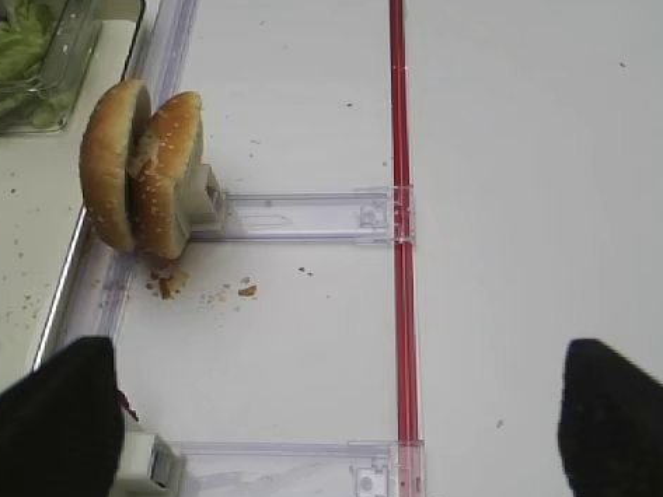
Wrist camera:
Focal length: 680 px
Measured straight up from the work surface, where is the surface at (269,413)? 0.000m.
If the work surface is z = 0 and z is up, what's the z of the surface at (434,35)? 0.000m.
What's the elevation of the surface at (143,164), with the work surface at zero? 0.081m.
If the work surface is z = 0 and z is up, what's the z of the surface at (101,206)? 0.079m.
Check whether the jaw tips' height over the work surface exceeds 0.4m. Nope.
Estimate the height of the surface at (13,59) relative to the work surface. 0.024m.
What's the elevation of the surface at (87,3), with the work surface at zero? 0.034m.
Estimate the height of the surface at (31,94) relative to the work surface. 0.031m.
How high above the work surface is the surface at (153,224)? 0.058m.
